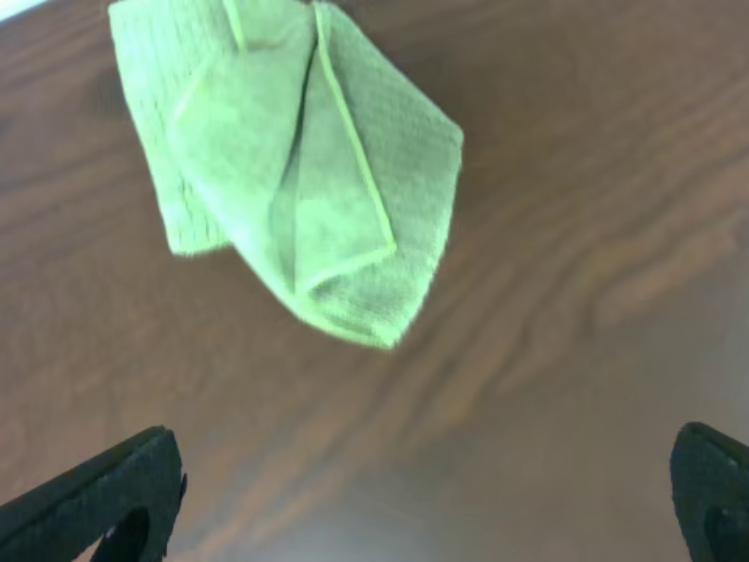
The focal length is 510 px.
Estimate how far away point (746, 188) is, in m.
0.301
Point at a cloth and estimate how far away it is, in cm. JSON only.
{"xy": [303, 149], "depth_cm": 28.0}
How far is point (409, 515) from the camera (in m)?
0.264
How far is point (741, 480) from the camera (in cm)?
7.5
